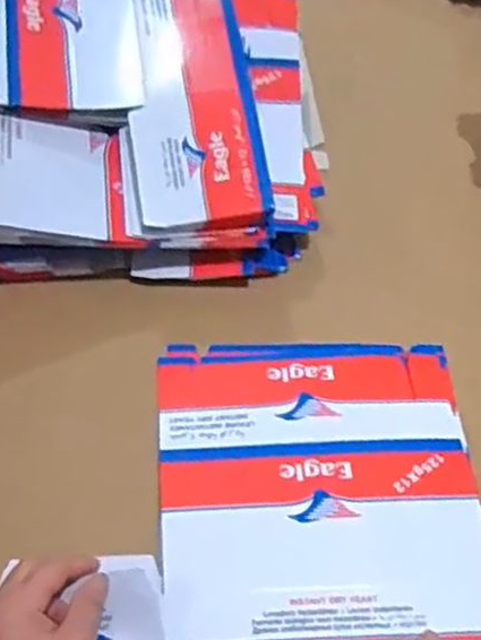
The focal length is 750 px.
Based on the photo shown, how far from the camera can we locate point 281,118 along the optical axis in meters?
0.715

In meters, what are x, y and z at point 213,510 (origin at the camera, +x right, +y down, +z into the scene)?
(-0.020, 0.138, 0.528)

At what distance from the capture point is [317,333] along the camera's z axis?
678 millimetres

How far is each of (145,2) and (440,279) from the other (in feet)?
1.218

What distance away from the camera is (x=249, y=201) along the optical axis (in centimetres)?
63.1

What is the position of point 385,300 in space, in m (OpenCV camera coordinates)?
(0.131, -0.016, 0.693)

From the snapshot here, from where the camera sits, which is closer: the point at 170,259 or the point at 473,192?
the point at 170,259

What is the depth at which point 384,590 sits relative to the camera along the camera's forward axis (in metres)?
0.497

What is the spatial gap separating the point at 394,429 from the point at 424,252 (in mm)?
208

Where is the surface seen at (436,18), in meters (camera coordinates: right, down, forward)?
(0.227, -0.347, 0.931)

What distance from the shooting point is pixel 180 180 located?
633 millimetres

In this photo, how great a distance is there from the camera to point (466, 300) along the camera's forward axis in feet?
2.296

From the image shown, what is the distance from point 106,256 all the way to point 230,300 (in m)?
0.116

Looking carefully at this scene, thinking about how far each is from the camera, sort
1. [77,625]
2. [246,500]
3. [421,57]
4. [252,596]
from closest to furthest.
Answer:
[77,625]
[252,596]
[246,500]
[421,57]

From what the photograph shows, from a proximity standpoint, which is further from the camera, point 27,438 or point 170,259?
point 170,259

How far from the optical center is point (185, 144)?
2.112 feet

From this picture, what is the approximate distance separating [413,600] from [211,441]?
0.187 meters

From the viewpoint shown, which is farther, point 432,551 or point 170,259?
point 170,259

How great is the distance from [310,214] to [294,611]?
355mm

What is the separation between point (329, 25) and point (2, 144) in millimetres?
448

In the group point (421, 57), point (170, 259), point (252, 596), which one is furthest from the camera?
point (421, 57)

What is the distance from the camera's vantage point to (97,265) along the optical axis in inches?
26.33

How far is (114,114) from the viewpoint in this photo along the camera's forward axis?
2.168ft
